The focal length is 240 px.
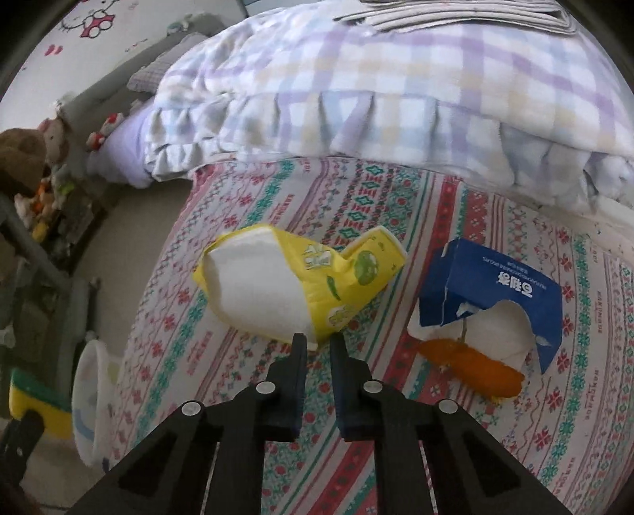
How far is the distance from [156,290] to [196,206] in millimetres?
106

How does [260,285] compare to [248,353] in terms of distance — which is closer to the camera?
[260,285]

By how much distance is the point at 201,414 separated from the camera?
0.062m

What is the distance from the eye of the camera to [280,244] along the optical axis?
0.365ft

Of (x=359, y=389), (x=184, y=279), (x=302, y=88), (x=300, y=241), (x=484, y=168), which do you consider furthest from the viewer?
(x=184, y=279)

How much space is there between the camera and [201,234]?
22.7cm

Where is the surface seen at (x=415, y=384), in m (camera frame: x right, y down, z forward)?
(0.057, 0.063, 0.128)

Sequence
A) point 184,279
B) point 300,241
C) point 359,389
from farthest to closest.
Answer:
1. point 184,279
2. point 300,241
3. point 359,389

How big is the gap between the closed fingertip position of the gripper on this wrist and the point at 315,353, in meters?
0.025

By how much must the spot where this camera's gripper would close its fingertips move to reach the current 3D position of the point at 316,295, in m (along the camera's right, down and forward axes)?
(-0.002, -0.029, -0.022)

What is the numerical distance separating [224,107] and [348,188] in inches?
7.03

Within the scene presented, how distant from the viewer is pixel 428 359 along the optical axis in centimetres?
13.1

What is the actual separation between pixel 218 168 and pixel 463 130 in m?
0.273

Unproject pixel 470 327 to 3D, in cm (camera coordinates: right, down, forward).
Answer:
(8.5, 2.7, 11.6)

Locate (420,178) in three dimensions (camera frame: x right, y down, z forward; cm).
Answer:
(8.7, -8.6, 18.5)

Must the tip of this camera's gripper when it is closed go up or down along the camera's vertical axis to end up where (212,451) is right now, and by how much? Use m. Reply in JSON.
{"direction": "down", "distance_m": 0.020}

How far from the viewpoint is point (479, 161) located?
0.438ft

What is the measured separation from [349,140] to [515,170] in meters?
0.132

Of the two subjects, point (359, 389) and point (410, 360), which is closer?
point (359, 389)

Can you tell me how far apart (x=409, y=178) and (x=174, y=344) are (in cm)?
24.7

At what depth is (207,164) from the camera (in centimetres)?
28.2

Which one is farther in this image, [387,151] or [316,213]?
[316,213]

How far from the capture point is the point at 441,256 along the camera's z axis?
0.490 feet

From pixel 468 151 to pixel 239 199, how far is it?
215mm

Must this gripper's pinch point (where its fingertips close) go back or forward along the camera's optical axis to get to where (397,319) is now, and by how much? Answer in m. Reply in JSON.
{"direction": "forward", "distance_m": 0.020}

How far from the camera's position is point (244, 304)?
0.130 m

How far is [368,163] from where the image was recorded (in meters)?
0.199
